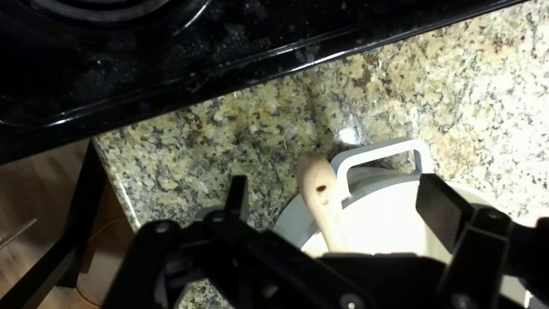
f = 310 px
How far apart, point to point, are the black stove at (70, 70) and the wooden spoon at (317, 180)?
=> 0.198 m.
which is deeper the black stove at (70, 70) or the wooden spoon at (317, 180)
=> The black stove.
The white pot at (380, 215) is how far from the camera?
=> 0.357 m.
